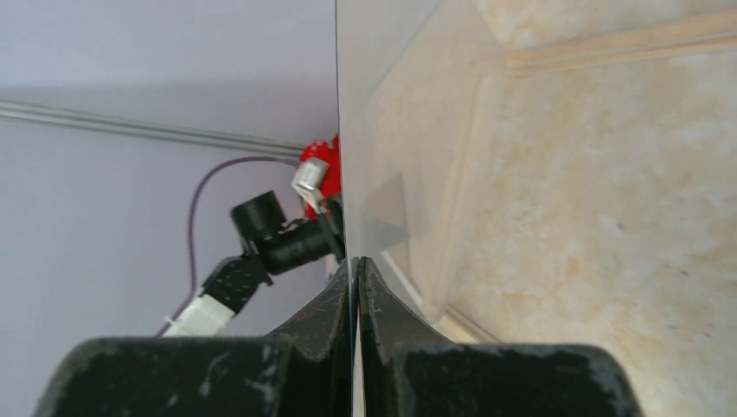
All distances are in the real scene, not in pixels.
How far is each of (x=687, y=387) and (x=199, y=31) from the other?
0.78 m

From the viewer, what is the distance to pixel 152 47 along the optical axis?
67.8 centimetres

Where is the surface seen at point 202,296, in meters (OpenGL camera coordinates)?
(-0.216, -0.111, -0.484)

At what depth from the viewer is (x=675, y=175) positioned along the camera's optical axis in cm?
27.7

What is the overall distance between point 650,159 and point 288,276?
2.663ft

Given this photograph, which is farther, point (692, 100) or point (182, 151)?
point (182, 151)

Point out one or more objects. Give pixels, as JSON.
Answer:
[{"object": "pane", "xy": [381, 130]}]

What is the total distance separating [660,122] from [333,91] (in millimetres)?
650

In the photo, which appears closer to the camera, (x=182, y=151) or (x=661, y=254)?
(x=661, y=254)

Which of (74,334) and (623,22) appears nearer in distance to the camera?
(623,22)

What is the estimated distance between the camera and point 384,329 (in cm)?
7.8

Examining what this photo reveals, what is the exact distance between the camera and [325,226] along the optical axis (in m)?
0.52

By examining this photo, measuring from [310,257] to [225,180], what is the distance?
53.5 cm

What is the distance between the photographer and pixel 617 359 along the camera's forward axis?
0.30m

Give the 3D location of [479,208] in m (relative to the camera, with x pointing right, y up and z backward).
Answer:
(0.138, 0.004, -0.468)

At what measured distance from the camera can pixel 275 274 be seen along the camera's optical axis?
54.6cm

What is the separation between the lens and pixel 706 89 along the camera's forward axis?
0.27 meters

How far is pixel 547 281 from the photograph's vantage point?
0.37m
